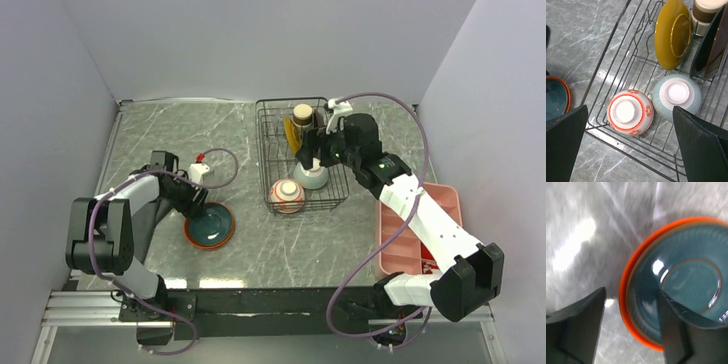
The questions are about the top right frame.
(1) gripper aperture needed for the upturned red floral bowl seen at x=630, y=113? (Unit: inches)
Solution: approximately 4.1 in
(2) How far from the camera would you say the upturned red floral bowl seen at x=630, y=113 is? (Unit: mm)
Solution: approximately 304 mm
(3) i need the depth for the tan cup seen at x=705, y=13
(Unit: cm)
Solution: approximately 30.1 cm
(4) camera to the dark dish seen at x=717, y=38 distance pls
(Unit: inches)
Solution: approximately 9.0 in
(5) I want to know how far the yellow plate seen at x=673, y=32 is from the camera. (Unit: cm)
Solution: approximately 28.7 cm
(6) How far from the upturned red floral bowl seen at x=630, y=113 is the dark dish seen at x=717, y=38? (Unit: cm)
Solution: approximately 20.1 cm
